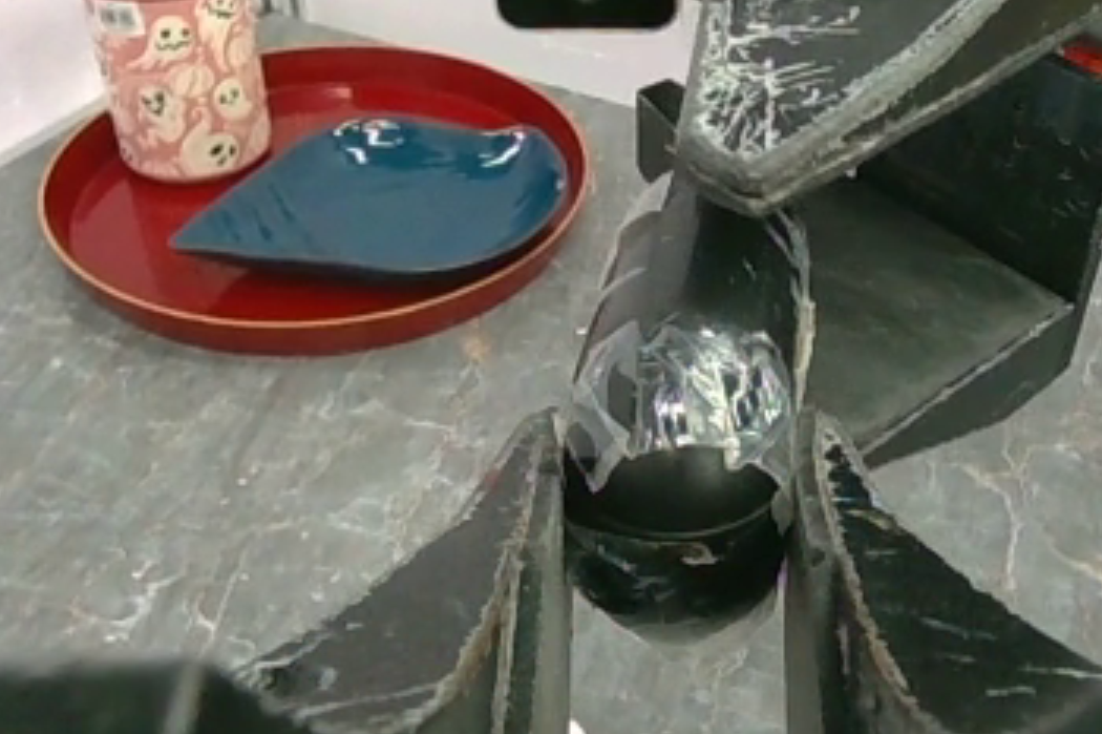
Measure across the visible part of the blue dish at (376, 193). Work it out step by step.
Actual size ≈ 18.3 cm
Edges: (221, 196), (562, 196)
Apparent size = 562 − 221 = 341 px
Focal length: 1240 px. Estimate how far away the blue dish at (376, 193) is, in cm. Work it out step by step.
Distance from the camera = focal length × actual size ÷ apparent size = 1240 × 18.3 ÷ 341 = 66.5 cm
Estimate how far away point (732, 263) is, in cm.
13.5
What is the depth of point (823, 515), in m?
0.113
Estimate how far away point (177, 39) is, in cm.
66.2
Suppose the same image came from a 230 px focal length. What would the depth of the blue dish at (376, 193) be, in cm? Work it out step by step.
Distance from the camera = focal length × actual size ÷ apparent size = 230 × 18.3 ÷ 341 = 12.3 cm
